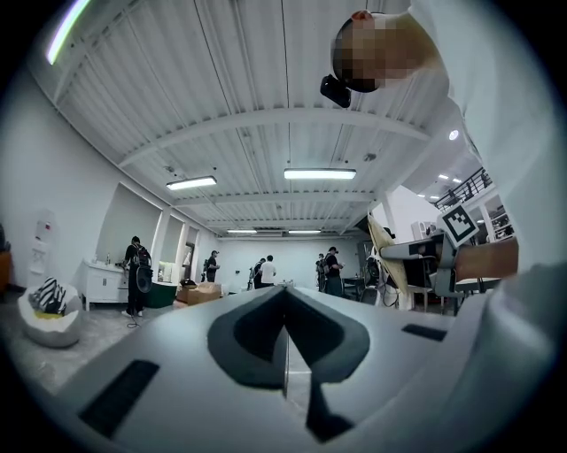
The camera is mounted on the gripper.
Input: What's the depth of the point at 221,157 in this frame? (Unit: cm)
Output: 206.0 cm
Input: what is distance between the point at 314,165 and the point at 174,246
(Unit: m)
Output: 4.575 m
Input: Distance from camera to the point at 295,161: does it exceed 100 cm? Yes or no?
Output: yes
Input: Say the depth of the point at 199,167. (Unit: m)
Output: 2.226 m
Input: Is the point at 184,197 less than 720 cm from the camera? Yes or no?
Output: yes
